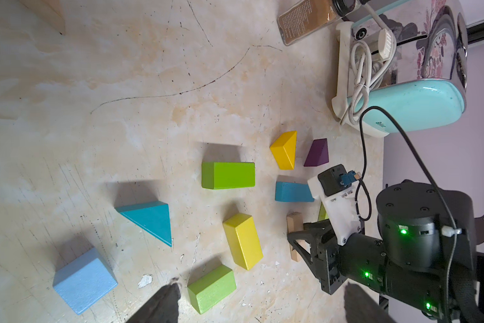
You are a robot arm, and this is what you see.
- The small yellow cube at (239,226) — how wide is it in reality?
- 3.8 cm
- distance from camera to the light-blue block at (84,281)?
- 16.3 cm
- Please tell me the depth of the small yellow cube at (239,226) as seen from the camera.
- 26.1 cm
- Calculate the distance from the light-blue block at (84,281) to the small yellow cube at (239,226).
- 14.9 cm
